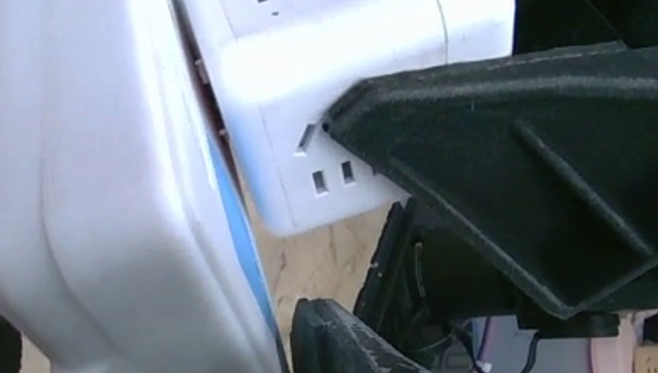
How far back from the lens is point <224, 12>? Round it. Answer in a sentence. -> The z-distance from the camera to point <224, 12> is 5 inches.
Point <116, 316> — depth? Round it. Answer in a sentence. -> From where the picture was taken, point <116, 316> is about 4 inches away.
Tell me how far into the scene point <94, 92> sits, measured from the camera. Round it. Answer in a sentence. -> The camera depth at point <94, 92> is 4 inches.
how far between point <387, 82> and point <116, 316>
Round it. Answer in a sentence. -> The 3D distance between point <387, 82> and point <116, 316> comes to 3 inches.
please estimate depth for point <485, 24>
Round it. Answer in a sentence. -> The camera sees point <485, 24> at a depth of 5 inches.
